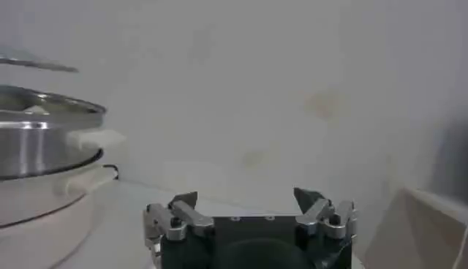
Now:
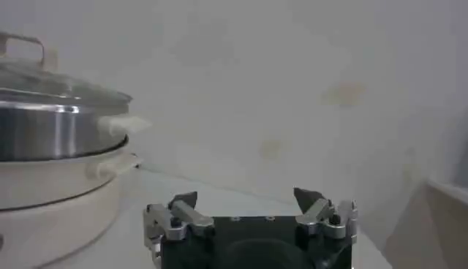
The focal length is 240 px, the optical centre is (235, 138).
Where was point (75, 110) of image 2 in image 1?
[43, 126]
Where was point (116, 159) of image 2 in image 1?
[89, 174]
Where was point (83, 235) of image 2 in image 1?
[52, 253]
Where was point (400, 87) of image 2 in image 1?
[377, 98]
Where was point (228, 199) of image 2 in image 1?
[210, 210]
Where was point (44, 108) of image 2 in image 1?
[8, 125]
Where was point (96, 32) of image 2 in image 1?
[75, 41]
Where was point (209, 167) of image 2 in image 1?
[191, 177]
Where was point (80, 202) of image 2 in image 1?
[48, 220]
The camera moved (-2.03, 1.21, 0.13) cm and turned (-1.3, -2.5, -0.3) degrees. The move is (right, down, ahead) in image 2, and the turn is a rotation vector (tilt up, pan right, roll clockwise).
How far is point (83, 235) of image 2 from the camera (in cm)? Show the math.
In image 1: (52, 253)
Lens distortion: small
With the camera's turn undone = (52, 253) rotated by (1.3, 2.5, 0.3) degrees = (69, 242)
Parallax in x = 69 - 83 = -14 px
Pixels from centre = 69 - 235 = -166 px
Depth = (focal length * move right - pixels from centre * move ahead) / parallax = (240 * (-2.03) - (-166) * 0.13) / (-14) = (-487.2 - (-21.58)) / (-14) = -465.62 / (-14) = 33.3 cm
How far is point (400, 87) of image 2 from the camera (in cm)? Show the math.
In image 1: (377, 98)
Lens distortion: small
With the camera's turn undone = (377, 98) rotated by (1.3, 2.5, 0.3) degrees = (392, 92)
Parallax in x = 392 - 400 = -8 px, too small to triangulate
Depth by eye ~ 57.7 cm
